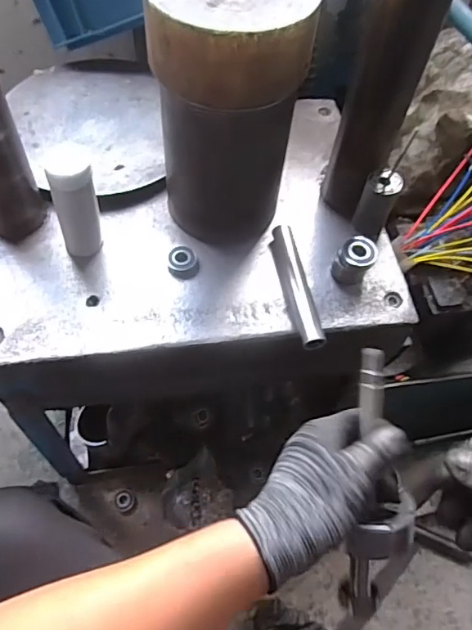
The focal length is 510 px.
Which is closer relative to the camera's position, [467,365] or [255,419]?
[467,365]

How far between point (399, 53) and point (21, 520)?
0.518m

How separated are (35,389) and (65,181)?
23.1 cm

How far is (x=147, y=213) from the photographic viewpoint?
23.80 inches

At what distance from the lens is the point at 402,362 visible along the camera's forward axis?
2.351 feet

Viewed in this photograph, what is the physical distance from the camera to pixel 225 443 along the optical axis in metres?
0.858

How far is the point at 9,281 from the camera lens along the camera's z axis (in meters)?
0.549

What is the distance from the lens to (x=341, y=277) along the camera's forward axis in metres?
0.568

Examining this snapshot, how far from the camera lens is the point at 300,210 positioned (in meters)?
0.624

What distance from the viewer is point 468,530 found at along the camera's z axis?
1.312 ft

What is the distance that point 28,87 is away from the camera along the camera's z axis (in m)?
0.675

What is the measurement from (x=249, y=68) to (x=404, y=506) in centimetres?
36.9

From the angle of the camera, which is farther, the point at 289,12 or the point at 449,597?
the point at 449,597

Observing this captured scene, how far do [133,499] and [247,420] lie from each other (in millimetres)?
224

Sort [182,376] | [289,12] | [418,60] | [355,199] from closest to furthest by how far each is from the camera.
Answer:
1. [289,12]
2. [418,60]
3. [355,199]
4. [182,376]

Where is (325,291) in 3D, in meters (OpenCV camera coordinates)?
(0.098, -0.026, 0.564)

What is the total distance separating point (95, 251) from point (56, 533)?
289 millimetres

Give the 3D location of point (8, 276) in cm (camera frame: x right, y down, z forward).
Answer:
(-24.7, -4.2, 55.3)

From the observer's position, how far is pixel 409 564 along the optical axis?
32.32 inches

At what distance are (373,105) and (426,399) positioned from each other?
23.02 inches

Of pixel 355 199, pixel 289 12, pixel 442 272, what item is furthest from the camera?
pixel 442 272

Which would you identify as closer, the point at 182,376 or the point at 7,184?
the point at 7,184

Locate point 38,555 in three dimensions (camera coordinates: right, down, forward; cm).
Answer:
(-16.1, 19.7, 42.9)
